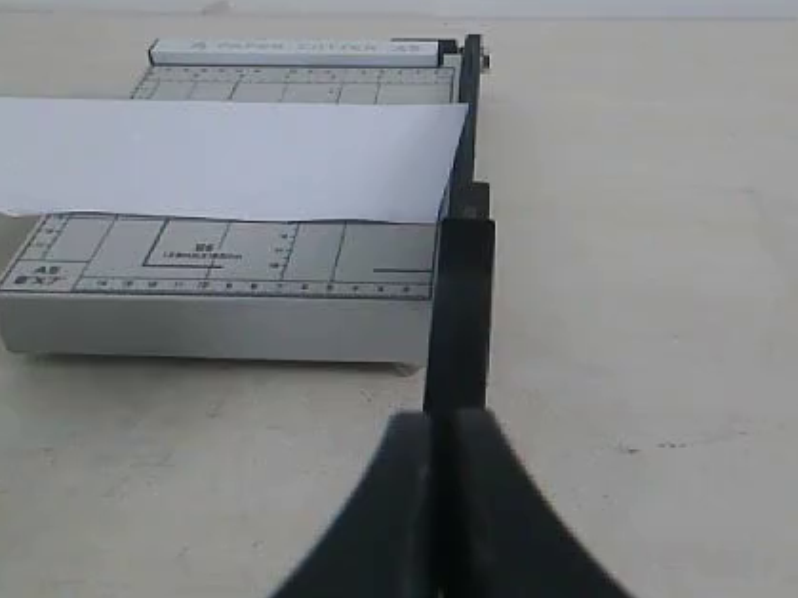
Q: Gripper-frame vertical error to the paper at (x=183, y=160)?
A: Down 5.5 centimeters.
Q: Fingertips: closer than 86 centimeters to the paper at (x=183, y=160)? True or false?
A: True.
